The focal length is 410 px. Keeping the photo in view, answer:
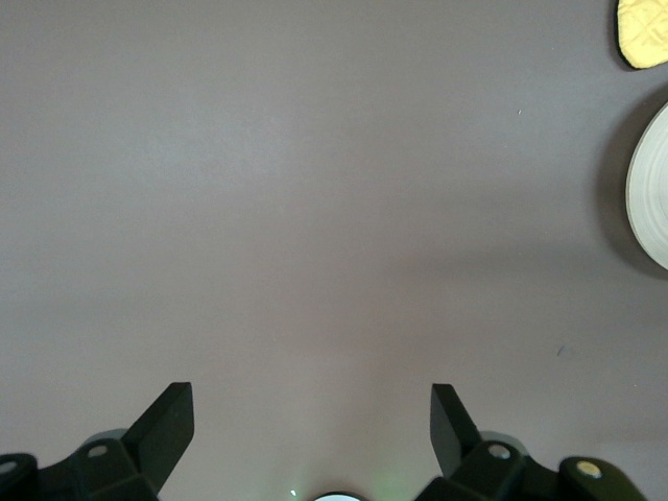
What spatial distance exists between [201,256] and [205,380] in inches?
8.47

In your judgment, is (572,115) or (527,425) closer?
(572,115)

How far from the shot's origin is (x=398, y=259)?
0.623 metres

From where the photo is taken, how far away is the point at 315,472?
0.710 m

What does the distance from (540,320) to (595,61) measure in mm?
384

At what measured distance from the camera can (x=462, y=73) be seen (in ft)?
1.851

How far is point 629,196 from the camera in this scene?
0.551 metres

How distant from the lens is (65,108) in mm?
595

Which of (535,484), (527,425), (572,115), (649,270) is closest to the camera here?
(535,484)

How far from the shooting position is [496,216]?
1.985 ft

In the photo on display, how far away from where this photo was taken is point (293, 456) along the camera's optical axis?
0.706 meters

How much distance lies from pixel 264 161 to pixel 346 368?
0.355 m

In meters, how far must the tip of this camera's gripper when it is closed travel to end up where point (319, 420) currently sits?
0.568

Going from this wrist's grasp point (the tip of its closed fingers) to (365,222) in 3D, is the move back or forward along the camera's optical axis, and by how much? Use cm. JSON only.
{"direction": "forward", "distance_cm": 44.8}

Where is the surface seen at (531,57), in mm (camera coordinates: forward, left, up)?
(557, -270, 274)

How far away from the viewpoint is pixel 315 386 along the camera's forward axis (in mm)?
675

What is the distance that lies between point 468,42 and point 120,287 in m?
0.642

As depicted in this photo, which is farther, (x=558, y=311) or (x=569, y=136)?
(x=558, y=311)

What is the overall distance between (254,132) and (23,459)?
0.544m

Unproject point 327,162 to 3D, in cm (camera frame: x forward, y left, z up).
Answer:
(59.5, 1.5, 13.6)

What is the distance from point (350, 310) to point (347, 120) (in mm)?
289

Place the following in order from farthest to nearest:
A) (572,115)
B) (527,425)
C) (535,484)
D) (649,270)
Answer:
(527,425) > (649,270) > (572,115) > (535,484)

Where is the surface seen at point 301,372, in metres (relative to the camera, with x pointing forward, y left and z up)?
(0.670, 0.060, -0.194)

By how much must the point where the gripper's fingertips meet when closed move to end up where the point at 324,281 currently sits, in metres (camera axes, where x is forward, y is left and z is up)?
(0.471, 0.010, 0.021)

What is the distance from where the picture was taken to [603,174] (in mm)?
587

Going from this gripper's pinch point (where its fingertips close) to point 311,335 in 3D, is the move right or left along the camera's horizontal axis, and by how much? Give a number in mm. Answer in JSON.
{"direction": "left", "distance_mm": 31}

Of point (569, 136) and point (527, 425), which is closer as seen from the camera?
point (569, 136)
